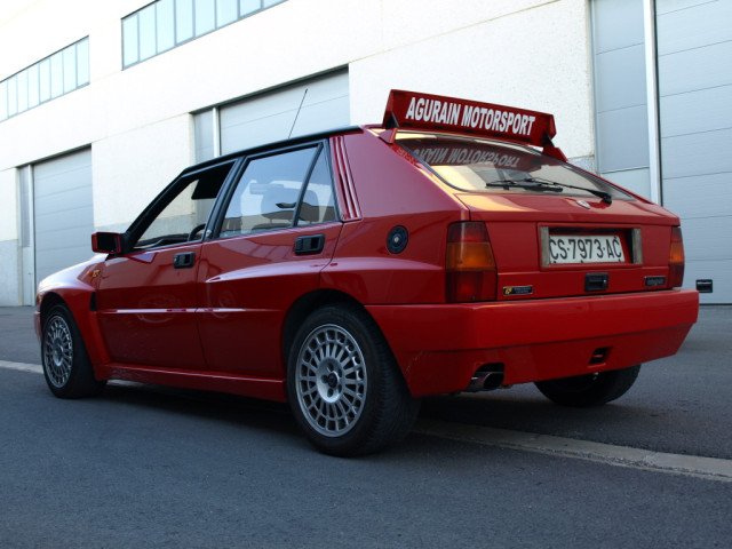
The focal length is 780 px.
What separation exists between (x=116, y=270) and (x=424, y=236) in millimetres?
2718

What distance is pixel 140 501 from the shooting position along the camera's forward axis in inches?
121

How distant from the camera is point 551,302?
3.30 metres

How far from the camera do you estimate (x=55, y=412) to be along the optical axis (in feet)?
16.8

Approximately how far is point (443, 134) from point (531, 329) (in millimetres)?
1296

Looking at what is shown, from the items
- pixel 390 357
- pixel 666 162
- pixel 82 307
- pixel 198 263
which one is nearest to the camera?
pixel 390 357

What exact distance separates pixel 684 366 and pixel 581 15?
868cm

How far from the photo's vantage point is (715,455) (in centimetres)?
342

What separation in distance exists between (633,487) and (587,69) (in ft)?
37.5

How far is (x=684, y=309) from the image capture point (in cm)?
386

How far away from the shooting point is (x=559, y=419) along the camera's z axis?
14.1 feet

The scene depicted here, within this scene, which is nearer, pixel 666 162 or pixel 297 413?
pixel 297 413

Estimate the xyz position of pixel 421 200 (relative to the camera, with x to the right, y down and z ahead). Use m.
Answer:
(0.24, -0.31, 3.34)

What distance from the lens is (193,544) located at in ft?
8.50

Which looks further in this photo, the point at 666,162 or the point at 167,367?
the point at 666,162

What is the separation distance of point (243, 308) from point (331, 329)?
67 centimetres

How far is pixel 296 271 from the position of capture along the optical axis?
3777 mm

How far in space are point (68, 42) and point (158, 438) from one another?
1024 inches

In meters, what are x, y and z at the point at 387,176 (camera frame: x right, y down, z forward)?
(0.10, -0.45, 3.57)

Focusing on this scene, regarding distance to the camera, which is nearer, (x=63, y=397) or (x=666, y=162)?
(x=63, y=397)

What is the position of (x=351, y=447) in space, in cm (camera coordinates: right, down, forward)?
(-6, 78, 353)

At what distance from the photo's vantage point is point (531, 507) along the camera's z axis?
283 cm

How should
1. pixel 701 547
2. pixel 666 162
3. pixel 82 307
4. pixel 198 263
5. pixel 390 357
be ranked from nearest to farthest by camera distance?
pixel 701 547 < pixel 390 357 < pixel 198 263 < pixel 82 307 < pixel 666 162
